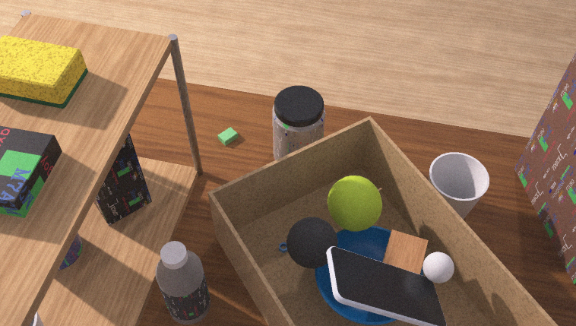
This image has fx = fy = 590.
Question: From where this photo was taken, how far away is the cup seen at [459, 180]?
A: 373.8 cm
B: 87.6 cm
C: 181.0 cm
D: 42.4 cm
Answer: B

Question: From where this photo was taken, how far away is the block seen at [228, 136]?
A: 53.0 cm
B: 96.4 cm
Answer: B

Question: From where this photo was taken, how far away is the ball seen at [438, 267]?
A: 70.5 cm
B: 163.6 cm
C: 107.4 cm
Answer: A

